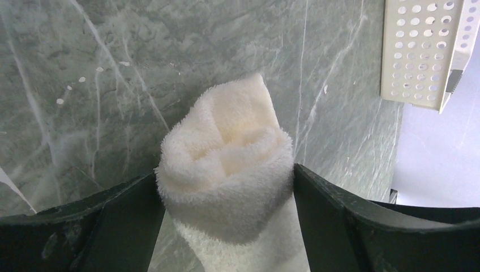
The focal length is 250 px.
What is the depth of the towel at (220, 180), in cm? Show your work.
True size: about 6.8 cm
Endpoints: (158, 188), (292, 171)
Size in pixels = sqrt((292 - 158)^2 + (188 - 171)^2) = 135 px
Depth = focal length * true size / size in pixels = 250 * 6.8 / 135 = 12.6 cm
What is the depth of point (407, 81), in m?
0.35
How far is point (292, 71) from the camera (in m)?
0.22
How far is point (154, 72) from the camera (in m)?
0.13
